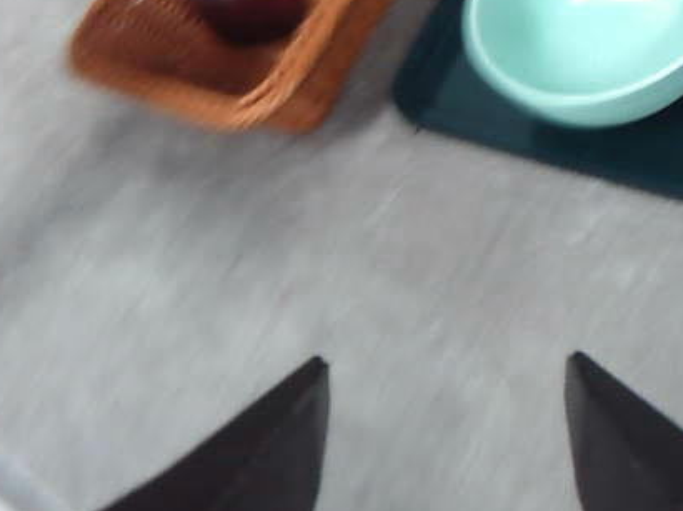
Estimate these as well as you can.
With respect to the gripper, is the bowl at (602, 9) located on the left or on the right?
right
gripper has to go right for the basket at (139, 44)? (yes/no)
no
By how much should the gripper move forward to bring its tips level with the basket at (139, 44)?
15.5 in
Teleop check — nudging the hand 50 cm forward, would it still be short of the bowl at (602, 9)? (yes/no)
no
